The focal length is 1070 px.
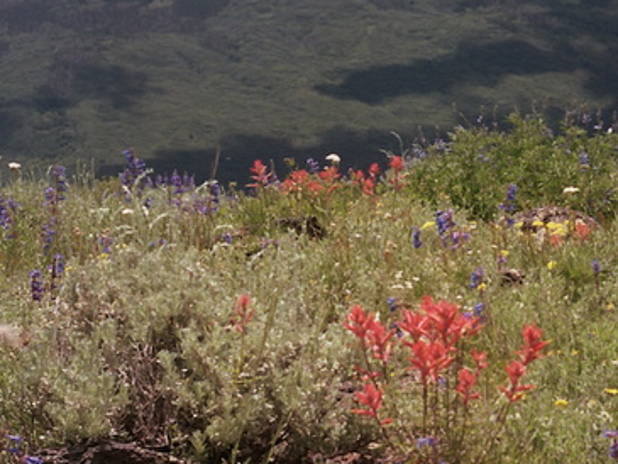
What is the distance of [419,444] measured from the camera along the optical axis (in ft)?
11.8

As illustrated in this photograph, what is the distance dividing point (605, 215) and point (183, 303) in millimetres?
4667

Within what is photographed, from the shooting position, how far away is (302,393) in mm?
4392

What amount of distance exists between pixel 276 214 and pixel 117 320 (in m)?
3.67

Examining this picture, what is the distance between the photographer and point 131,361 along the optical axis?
4.82m

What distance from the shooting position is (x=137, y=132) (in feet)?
238

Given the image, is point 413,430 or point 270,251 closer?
point 413,430

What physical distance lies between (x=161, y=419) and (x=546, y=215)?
15.0 ft

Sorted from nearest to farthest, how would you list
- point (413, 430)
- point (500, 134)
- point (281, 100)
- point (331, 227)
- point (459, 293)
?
point (413, 430)
point (459, 293)
point (331, 227)
point (500, 134)
point (281, 100)

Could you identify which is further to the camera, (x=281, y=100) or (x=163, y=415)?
(x=281, y=100)

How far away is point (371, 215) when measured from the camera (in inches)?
331

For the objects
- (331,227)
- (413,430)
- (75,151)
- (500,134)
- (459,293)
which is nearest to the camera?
(413,430)

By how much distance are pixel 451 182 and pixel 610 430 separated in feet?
19.1

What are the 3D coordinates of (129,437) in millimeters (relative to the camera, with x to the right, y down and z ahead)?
(-752, 871, 4615)

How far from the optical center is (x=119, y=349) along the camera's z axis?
4.88m

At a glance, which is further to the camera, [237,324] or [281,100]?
[281,100]

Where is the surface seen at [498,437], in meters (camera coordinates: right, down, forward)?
(0.72, 0.79, 4.02)

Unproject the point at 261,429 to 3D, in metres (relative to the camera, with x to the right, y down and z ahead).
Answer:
(-0.20, 0.82, 4.49)

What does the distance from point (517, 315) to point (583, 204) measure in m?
3.22

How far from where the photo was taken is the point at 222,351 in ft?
15.5

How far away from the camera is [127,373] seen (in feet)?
15.8

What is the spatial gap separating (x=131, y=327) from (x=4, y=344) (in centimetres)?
104

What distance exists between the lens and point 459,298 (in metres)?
6.09
